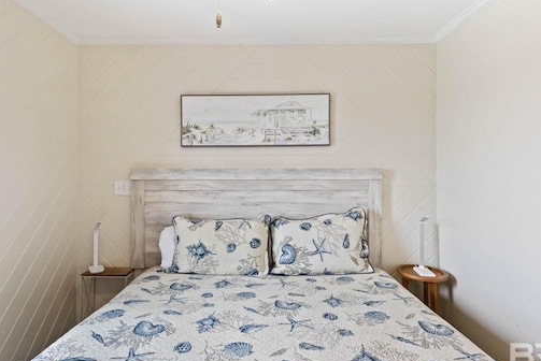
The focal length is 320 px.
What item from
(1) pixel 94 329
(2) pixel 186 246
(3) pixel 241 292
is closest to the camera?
(1) pixel 94 329

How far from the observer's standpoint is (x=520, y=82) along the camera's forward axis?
1.72 m

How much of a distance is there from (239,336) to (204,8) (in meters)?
1.97

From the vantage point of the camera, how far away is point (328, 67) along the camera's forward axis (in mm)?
2588

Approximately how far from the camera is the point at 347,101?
258 centimetres

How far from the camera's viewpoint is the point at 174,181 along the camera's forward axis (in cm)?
256

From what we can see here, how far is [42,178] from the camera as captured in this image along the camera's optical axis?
7.25 ft

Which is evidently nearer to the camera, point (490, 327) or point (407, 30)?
point (490, 327)

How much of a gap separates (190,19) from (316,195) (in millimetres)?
1584

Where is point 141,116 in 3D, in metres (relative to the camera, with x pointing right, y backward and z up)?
(-1.04, -2.60, 0.52)

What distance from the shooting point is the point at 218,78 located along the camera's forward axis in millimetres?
2602

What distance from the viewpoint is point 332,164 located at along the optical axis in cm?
258

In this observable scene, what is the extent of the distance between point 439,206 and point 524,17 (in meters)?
1.37

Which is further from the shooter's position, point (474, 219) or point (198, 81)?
point (198, 81)

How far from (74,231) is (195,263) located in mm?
1120

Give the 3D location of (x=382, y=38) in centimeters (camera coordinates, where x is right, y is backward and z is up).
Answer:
(89, -255, 113)

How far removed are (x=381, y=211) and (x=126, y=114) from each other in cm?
219

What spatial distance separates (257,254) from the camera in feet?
7.40

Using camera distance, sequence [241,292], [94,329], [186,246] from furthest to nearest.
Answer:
[186,246]
[241,292]
[94,329]

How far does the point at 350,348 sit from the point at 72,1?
2.52 m

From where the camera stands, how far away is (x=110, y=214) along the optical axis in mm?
2598

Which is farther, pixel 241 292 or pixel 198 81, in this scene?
pixel 198 81

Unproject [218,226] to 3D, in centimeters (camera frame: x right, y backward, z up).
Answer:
(-37, -231, -33)
